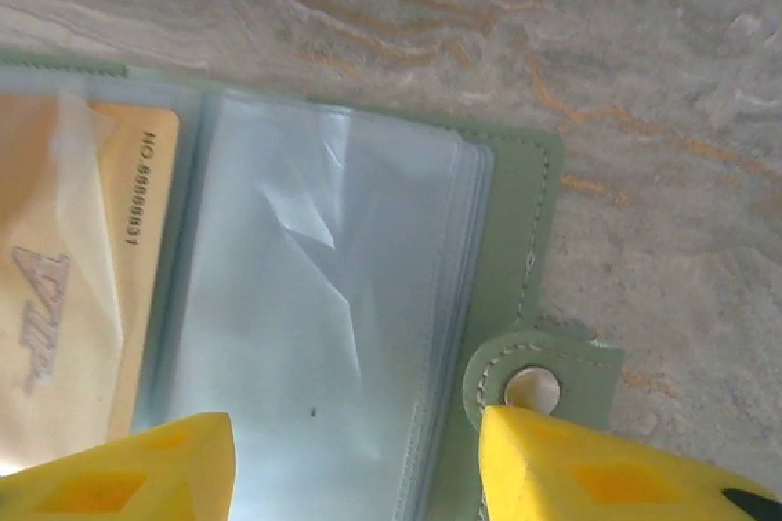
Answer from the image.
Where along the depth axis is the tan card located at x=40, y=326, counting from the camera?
Around 12.3 centimeters

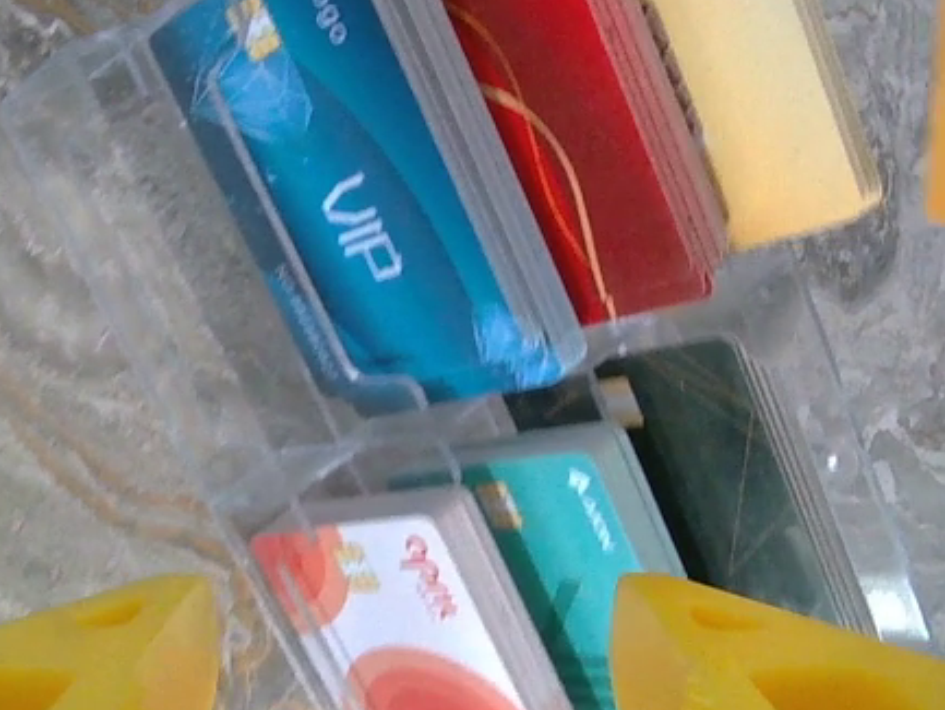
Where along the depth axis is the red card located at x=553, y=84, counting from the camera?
Around 15.7 centimeters

